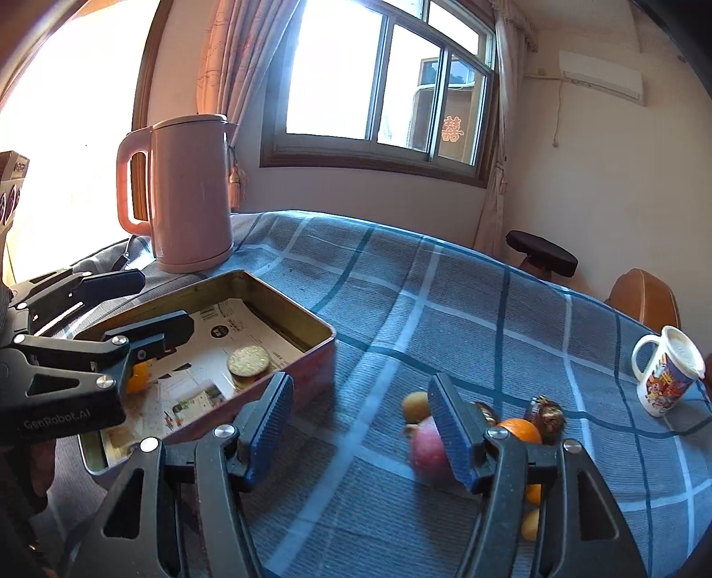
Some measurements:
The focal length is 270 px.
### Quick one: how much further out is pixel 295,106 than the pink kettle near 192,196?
Just about 676 mm.

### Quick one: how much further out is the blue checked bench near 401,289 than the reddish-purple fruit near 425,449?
Just about 202 mm.

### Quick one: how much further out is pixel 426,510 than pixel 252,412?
Just about 45 mm.

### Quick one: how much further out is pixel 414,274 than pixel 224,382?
Just about 157 mm.

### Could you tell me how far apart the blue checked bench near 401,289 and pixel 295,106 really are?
1154 mm or so.

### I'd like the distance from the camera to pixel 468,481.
Roughly 64 mm from the viewpoint.

